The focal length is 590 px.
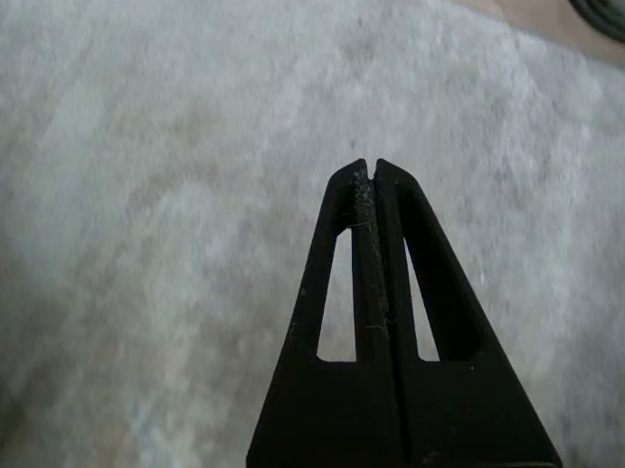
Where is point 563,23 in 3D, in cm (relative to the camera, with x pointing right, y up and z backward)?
(31.6, 26.4, -72.9)

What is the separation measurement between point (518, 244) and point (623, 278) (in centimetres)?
12.6

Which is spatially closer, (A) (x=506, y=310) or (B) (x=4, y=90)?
(A) (x=506, y=310)

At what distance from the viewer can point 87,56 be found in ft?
2.480

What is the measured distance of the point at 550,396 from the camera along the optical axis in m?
0.670

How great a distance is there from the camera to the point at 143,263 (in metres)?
0.719

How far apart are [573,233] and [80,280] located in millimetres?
595

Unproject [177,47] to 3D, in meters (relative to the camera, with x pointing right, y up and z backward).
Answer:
(-0.174, 0.239, -0.751)

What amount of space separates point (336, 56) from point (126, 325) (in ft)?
1.375

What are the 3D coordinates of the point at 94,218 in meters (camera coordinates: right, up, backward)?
(-0.270, 0.019, -0.729)

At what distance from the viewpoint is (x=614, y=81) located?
0.713 meters

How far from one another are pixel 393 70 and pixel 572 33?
0.756 feet

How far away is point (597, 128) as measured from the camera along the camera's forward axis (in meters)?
0.707

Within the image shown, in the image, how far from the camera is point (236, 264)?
0.712 meters

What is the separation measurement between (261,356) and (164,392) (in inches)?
4.79

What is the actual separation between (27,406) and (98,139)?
1.090 feet

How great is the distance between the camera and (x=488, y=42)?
0.729 meters

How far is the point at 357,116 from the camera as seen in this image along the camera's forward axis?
28.56 inches

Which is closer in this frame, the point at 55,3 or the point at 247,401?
the point at 247,401

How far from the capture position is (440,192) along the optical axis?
27.39 inches
